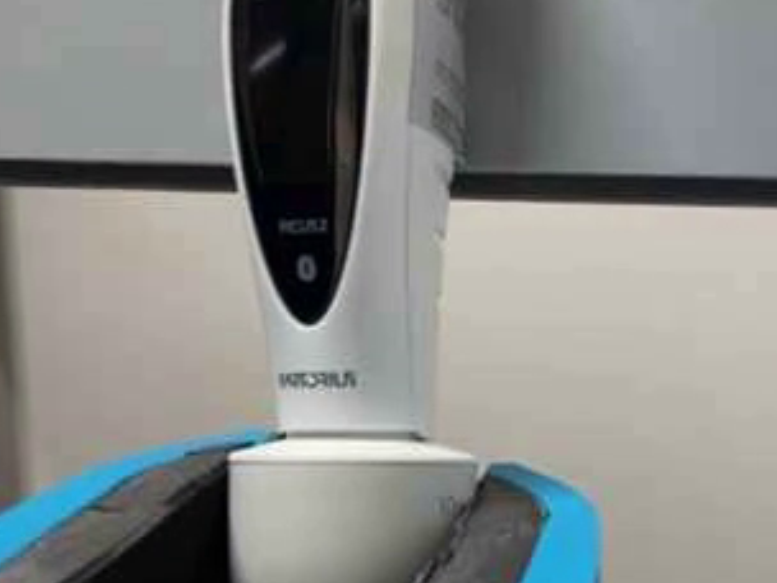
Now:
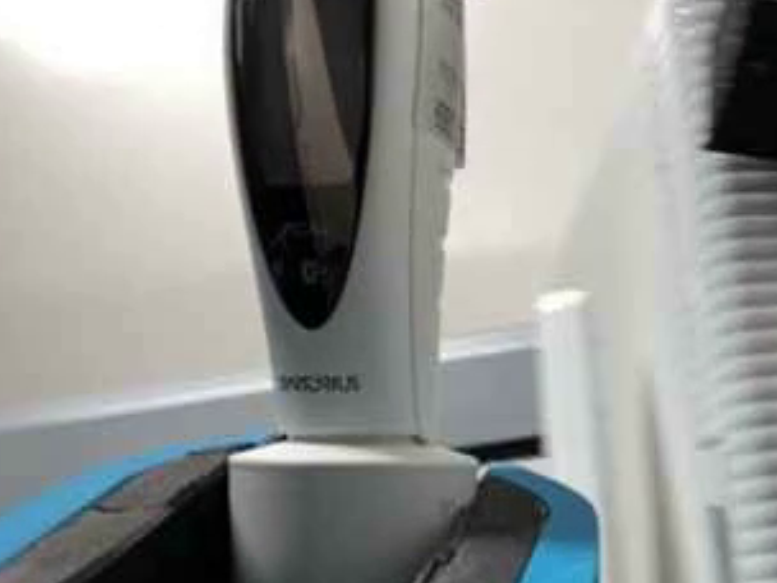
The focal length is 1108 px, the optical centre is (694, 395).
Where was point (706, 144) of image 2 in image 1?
out of view
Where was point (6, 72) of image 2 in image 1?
out of view
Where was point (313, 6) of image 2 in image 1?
moved
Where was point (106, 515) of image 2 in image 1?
on the gripper
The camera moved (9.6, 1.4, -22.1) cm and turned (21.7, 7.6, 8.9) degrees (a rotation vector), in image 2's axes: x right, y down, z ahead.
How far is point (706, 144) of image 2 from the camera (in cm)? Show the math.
Match in image 1: out of view, so can't triangulate
Estimated depth ≈ 33.6 cm
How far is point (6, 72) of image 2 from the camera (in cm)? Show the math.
Match in image 1: out of view, so can't triangulate
Estimated depth ≈ 104.1 cm
